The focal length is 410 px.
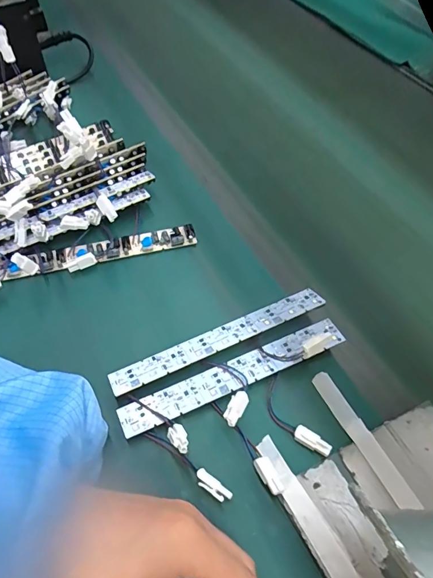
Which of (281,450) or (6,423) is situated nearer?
(6,423)

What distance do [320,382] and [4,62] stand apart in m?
0.514

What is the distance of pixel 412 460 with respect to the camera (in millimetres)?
307

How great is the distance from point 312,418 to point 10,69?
535 mm

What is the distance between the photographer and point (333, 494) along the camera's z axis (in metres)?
0.289

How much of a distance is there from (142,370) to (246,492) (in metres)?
0.117

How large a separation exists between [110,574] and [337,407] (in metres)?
0.200

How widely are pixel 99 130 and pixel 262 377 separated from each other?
1.151 ft

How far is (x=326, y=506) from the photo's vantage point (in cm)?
28.4

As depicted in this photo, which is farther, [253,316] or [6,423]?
[253,316]

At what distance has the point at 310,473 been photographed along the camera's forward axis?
295mm

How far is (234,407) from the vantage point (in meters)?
0.289

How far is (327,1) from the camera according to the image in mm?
1186

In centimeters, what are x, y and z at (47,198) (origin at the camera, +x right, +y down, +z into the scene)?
(-17.8, -9.3, 40.9)

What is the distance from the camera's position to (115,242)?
39.0cm

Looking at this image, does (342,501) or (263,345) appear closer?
(342,501)

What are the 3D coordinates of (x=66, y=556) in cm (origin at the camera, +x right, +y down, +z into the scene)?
(-7.7, 13.6, 19.8)

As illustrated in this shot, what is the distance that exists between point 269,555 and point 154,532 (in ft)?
0.328

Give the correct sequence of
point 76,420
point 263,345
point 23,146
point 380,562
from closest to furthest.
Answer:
point 76,420
point 380,562
point 263,345
point 23,146

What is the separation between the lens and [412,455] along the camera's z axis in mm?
309

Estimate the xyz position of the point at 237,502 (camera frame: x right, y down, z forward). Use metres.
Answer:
(0.013, 0.149, 0.282)

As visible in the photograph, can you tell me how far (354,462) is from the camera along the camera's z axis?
301 mm

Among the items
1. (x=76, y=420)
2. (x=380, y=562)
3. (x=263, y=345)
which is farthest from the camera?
(x=263, y=345)
